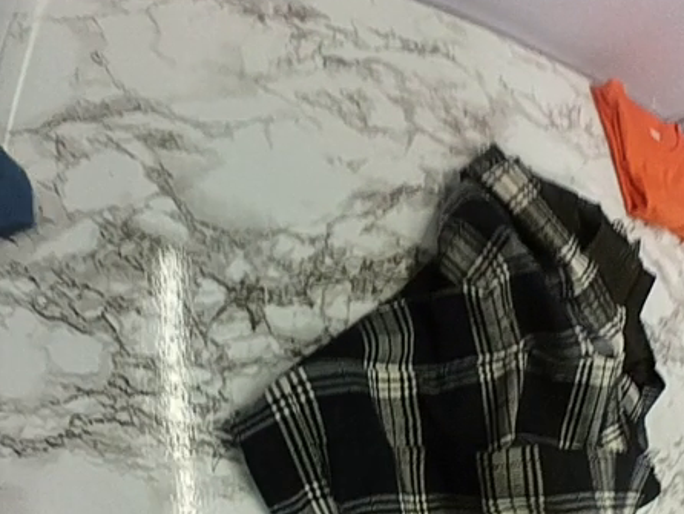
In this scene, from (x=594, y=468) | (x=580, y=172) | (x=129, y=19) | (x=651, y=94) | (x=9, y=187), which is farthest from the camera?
(x=651, y=94)

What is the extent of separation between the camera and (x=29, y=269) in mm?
253

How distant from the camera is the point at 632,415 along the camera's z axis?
40.4cm

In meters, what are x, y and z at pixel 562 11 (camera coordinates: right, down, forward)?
(0.263, -0.304, 0.545)

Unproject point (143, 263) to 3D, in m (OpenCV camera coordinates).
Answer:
(-0.115, 0.002, 0.286)

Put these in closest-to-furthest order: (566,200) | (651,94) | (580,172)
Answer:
(566,200) → (580,172) → (651,94)

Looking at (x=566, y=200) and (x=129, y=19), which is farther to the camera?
(x=566, y=200)

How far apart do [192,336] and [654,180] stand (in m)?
0.601

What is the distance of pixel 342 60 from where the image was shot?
41.3 centimetres

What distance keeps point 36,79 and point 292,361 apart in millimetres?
250

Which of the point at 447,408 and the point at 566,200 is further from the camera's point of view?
the point at 566,200

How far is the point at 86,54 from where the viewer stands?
0.306 meters

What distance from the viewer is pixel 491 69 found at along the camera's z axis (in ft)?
1.695

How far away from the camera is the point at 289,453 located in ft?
0.856

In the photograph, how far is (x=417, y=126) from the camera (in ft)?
1.409

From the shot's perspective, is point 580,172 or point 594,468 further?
point 580,172

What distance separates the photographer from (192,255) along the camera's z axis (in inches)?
11.92

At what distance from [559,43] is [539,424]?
0.518 m

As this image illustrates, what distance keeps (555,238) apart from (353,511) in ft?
0.819

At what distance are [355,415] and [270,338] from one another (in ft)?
0.233

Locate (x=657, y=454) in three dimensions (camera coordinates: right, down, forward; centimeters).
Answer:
(35.3, 21.4, 47.3)

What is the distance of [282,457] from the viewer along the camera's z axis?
10.27 inches

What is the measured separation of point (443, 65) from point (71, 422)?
0.435m
